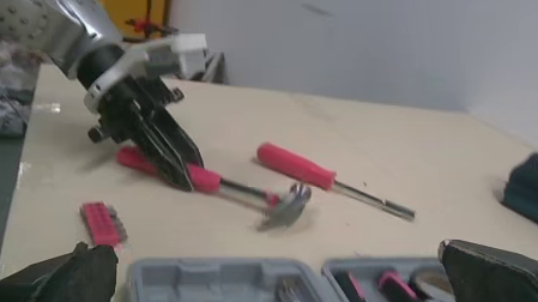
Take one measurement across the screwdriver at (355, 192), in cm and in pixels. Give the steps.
Actual size ≈ 17.1 cm
Edge pixels: (257, 150), (414, 217)
Size in the image = √((414 − 257)² + (217 − 150)²) = 171 px
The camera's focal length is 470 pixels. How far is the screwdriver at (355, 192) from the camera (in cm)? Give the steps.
Distance from the camera = focal length × actual size ÷ size in the image = 470 × 17.1 ÷ 171 = 47.0 cm
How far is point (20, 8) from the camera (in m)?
0.366
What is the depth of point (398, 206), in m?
0.464
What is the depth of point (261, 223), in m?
0.393
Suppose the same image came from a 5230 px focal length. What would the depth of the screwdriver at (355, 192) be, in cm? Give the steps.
Distance from the camera = focal length × actual size ÷ size in the image = 5230 × 17.1 ÷ 171 = 523.0 cm
